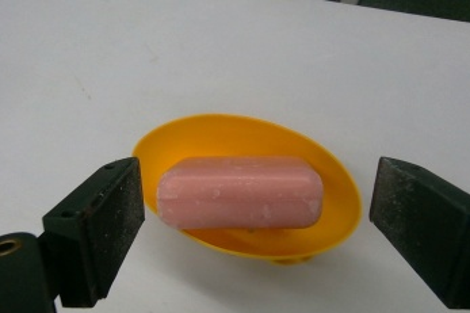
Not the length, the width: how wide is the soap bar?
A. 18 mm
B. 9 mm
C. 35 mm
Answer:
C.
